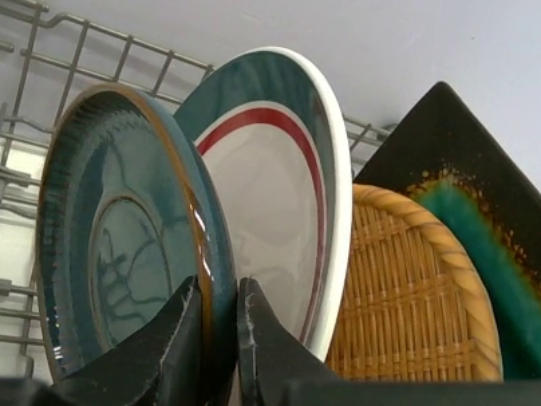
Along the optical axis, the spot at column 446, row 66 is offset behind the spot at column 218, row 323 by 12.6 in.
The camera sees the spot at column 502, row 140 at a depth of 20.7 in.
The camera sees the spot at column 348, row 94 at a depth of 17.5 in.
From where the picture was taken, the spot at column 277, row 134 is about 6.9 in away.
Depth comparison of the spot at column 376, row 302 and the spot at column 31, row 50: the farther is the spot at column 31, row 50.
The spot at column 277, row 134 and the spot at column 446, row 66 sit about 12.5 in from each other.
